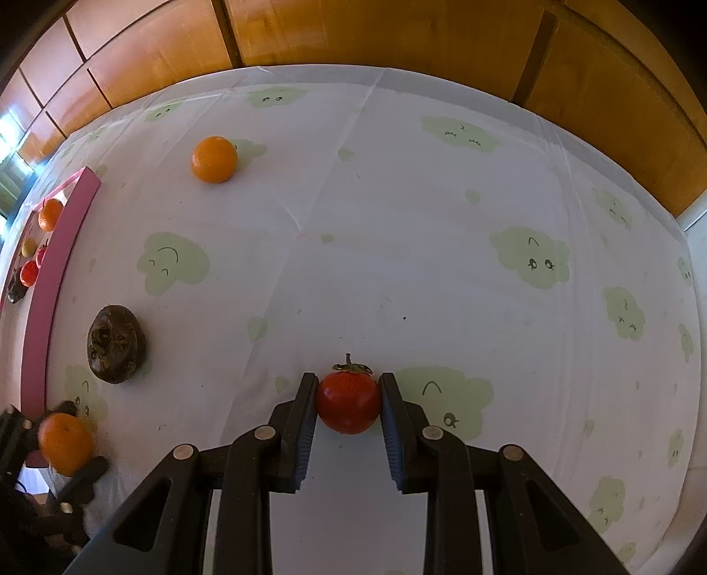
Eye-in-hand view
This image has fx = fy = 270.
> Checking: how far is the point at (x=379, y=211) from my camera right now (inches)?
6.0
> i need the depth for the point at (x=199, y=137)
I need it in inches.
7.3
> Of the point at (x=180, y=281) and the point at (x=550, y=138), which has the smaller depth?
point at (x=180, y=281)
> Estimate the true distance between the point at (x=379, y=211) and the point at (x=431, y=355). I need it in inches.
3.4
> The point at (x=431, y=355) is how far from the camera (inches)?
5.0
> How much distance lies between the point at (x=134, y=443) and the point at (x=199, y=137), point to point (inches)?
9.9
> What depth does the camera see the point at (x=263, y=227) at (inches)?
5.9
> Along the viewing direction, how far away is the point at (x=134, y=443) (inches)?
4.4
